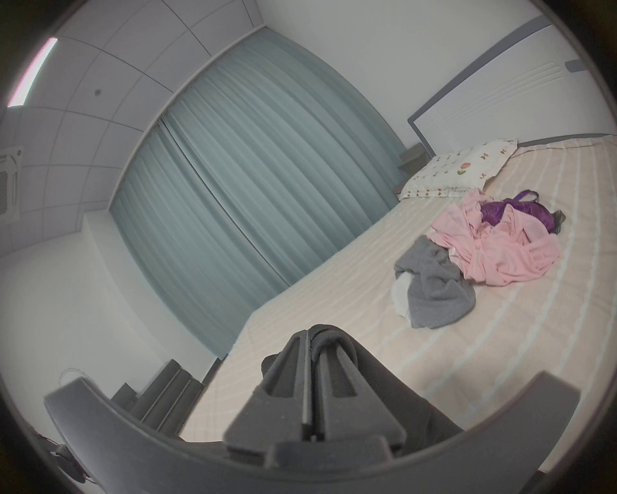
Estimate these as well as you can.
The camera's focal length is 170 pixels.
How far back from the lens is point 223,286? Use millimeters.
1654 millimeters, roughly.
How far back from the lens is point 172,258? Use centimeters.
Estimated at 161.5 centimeters.
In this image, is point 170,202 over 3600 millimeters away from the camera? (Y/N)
N
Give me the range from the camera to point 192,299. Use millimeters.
Its depth is about 1721 millimeters.
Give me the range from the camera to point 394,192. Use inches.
55.2 inches from the camera.
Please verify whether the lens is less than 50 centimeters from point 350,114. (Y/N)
N
